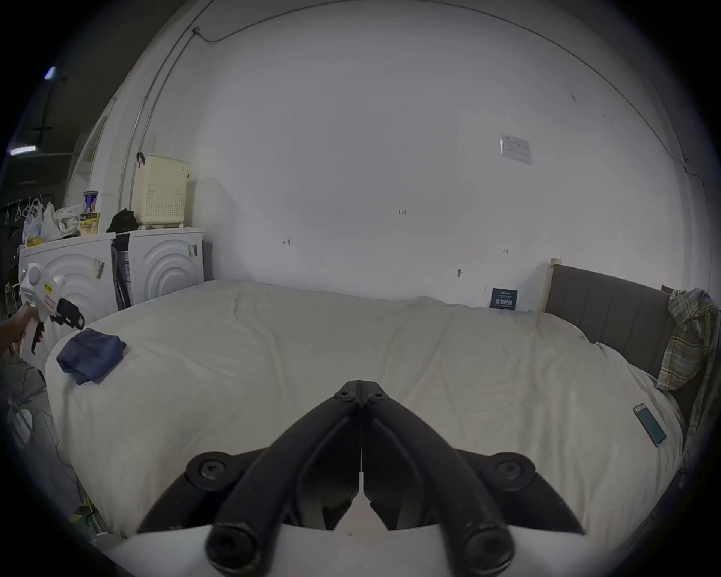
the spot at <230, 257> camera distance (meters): 1.277
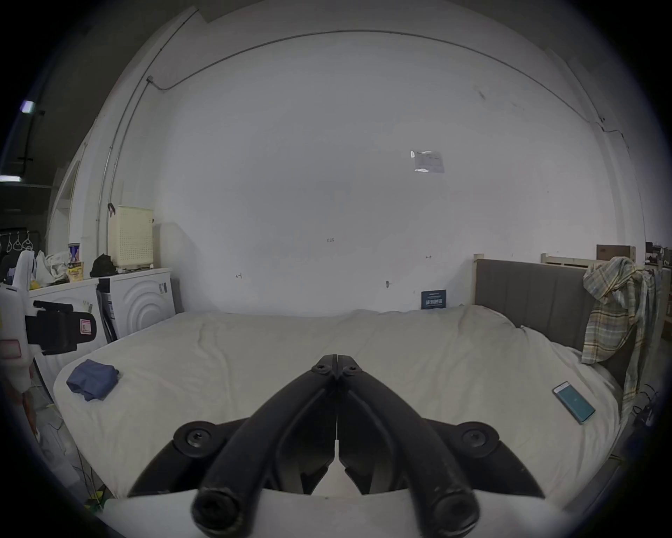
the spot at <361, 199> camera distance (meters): 1.173
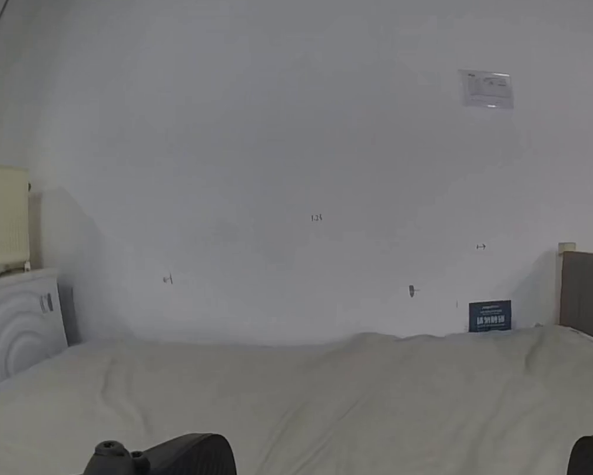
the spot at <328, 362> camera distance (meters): 0.952
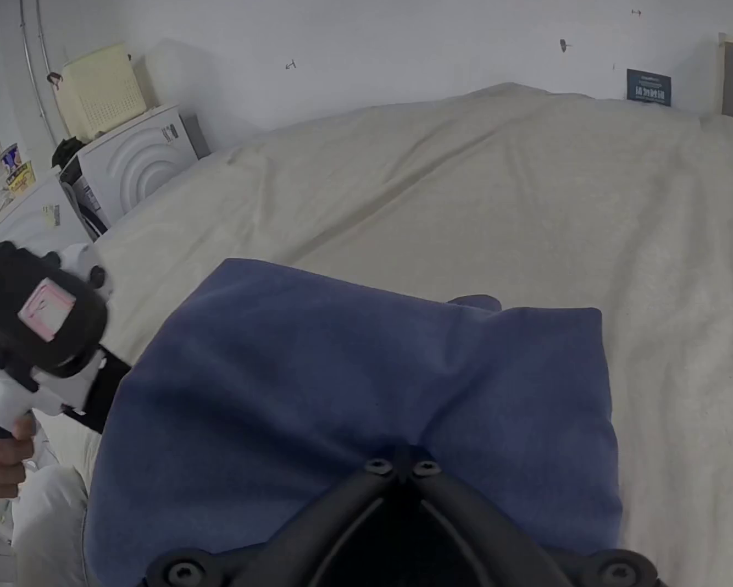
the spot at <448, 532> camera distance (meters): 0.057
